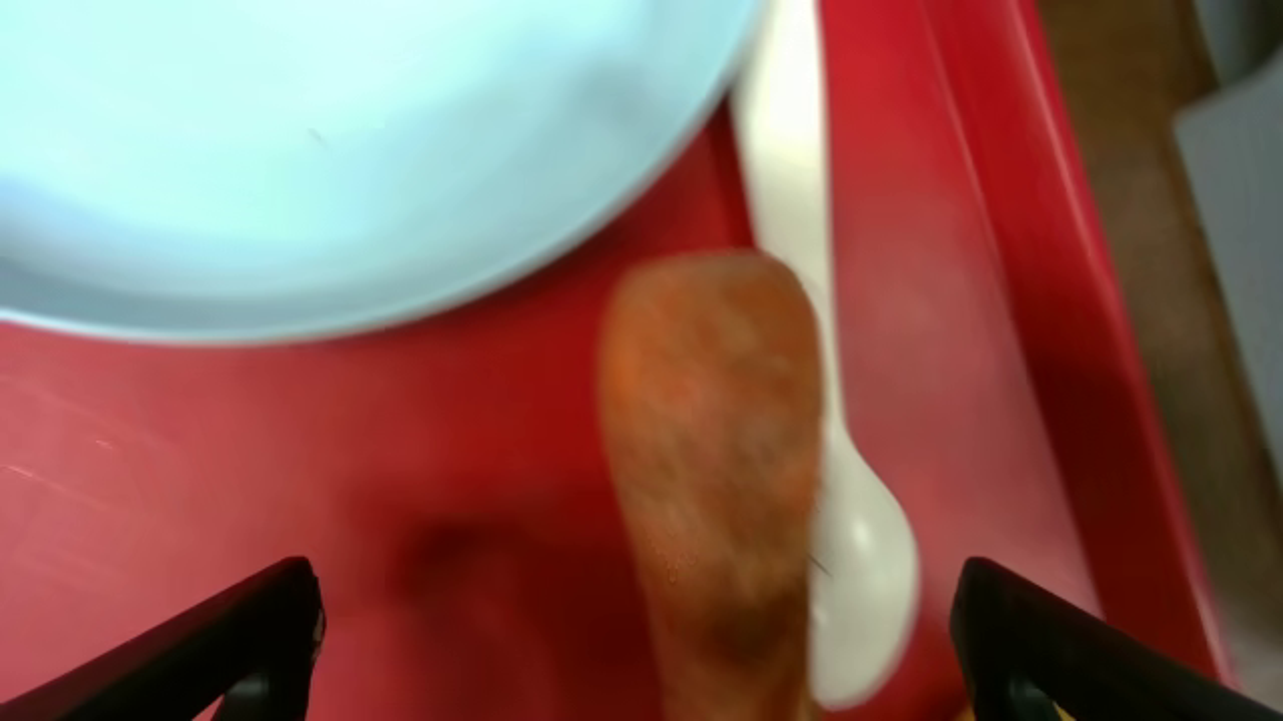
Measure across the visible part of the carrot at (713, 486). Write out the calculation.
Actual size ≈ 3.1 cm
Opposite edges: (616, 486), (816, 486)
Size in the image = 816 − 616 = 200 px
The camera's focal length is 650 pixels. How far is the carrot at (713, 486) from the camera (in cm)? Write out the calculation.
Depth = focal length × actual size ÷ size in the image = 650 × 3.1 ÷ 200 = 10.1 cm
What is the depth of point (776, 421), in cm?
9.7
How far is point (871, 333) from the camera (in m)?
0.14
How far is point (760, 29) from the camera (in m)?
0.13
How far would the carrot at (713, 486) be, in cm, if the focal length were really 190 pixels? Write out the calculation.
Depth = focal length × actual size ÷ size in the image = 190 × 3.1 ÷ 200 = 2.9 cm
